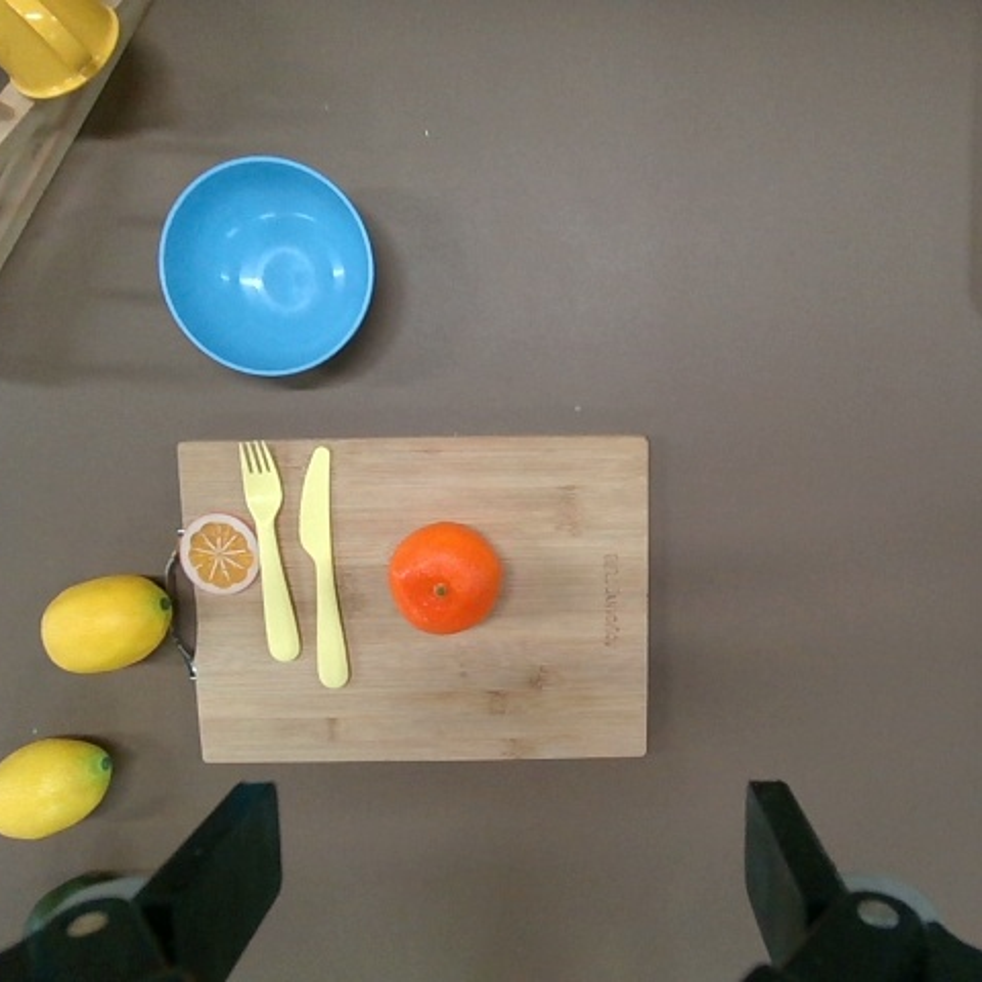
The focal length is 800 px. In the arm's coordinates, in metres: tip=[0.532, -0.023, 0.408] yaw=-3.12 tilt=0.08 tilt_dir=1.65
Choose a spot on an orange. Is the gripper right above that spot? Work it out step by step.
Orange: at (447, 573)
Going straight down, the gripper lands at: (547, 493)
Error right in the picture ≈ -0.066 m
Error up in the picture ≈ -0.043 m
Picture right, in the arm's axes = (cos(yaw), sin(yaw)) = (cos(-3.12), sin(-3.12)) = (-1.000, -0.022)
Picture up, in the arm's axes = (-sin(yaw), cos(yaw)) = (0.022, -1.000)
Move = error right × picture right + error up × picture up = -0.066 × (-1.000, -0.022) + (-0.043) × (0.022, -1.000) = (0.065, 0.044) m
Goal = tip + move = (0.532, -0.023) + (0.065, 0.044) = (0.597, 0.021) m
Distance to move = √(0.065² + 0.044²) = 0.078 m
Lined up (within 0.02 m)? 0.078 ≥ 0.02, so no
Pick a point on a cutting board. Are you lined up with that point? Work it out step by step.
Cutting board: at (543, 680)
Going straight down, the gripper lands at: (547, 493)
Error right in the picture ≈ -0.007 m
Error up in the picture ≈ -0.137 m
Picture right, in the arm's axes = (cos(yaw), sin(yaw)) = (cos(-3.12), sin(-3.12)) = (-1.000, -0.022)
Picture up, in the arm's axes = (-sin(yaw), cos(yaw)) = (0.022, -1.000)
Move = error right × picture right + error up × picture up = -0.007 × (-1.000, -0.022) + (-0.137) × (0.022, -1.000) = (0.004, 0.137) m
Goal = tip + move = (0.532, -0.023) + (0.004, 0.137) = (0.536, 0.114) m
Distance to move = √(0.004² + 0.137²) = 0.137 m
Lined up (within 0.02 m)? 0.137 ≥ 0.02, so no
